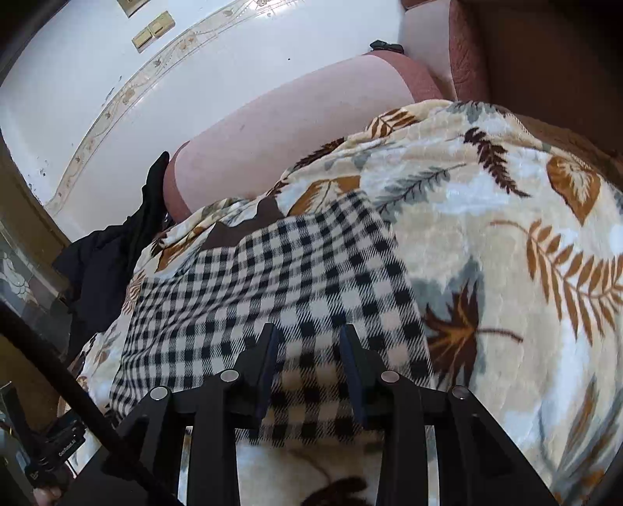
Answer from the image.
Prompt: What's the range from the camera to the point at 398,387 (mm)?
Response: 68

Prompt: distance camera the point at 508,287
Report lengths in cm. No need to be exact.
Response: 14

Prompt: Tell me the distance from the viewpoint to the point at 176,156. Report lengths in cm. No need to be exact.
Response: 57

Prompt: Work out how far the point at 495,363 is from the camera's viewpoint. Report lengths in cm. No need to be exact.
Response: 12

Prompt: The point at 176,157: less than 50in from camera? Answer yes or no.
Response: yes

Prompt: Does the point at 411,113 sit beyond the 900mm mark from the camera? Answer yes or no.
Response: no

